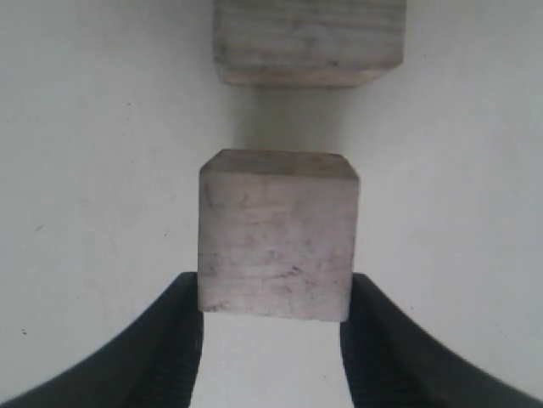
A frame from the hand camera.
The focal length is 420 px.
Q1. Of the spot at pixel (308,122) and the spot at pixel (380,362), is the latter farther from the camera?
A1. No

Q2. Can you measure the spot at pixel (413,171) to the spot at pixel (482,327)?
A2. 72 mm

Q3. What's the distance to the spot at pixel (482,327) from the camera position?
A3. 175 mm

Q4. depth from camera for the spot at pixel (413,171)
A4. 165 mm

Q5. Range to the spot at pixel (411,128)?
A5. 163 mm

